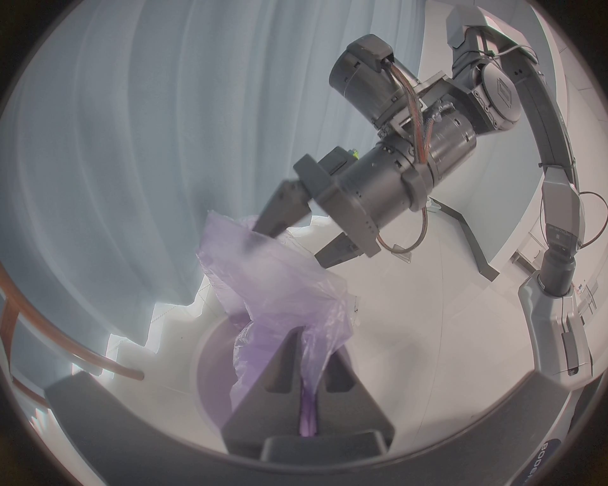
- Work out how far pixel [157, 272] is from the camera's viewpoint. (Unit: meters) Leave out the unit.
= 0.33
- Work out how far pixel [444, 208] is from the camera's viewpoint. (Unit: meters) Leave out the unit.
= 1.56
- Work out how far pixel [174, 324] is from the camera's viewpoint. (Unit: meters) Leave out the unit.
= 0.41
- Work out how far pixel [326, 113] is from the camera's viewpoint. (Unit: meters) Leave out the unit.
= 0.50
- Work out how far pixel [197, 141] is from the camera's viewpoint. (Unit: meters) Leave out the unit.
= 0.29
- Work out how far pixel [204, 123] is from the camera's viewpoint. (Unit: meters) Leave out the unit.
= 0.26
